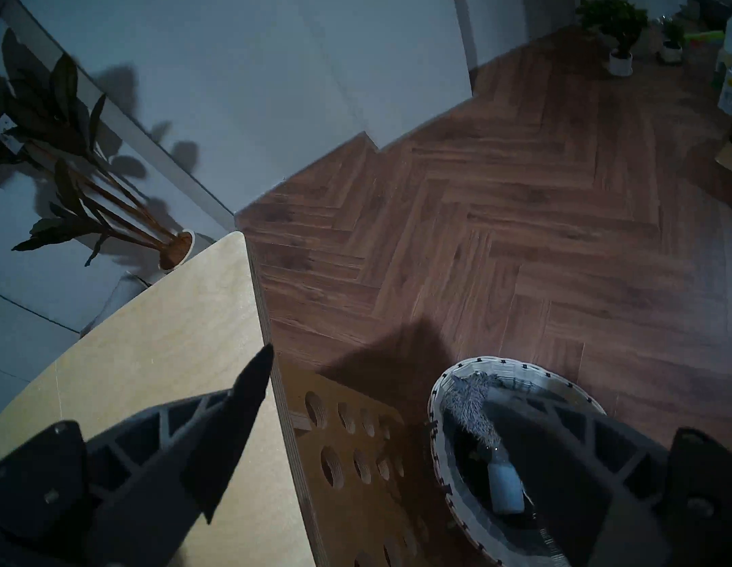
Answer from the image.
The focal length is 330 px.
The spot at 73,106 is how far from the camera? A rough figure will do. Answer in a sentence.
The spot at 73,106 appears at a camera distance of 87cm.

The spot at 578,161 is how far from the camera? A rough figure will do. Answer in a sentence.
The spot at 578,161 appears at a camera distance of 109cm.

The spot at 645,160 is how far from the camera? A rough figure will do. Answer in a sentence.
The spot at 645,160 appears at a camera distance of 99cm.

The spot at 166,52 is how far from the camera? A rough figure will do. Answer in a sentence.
The spot at 166,52 appears at a camera distance of 107cm.

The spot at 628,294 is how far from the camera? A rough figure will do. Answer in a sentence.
The spot at 628,294 appears at a camera distance of 84cm.

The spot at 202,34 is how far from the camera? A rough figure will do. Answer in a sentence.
The spot at 202,34 appears at a camera distance of 108cm.

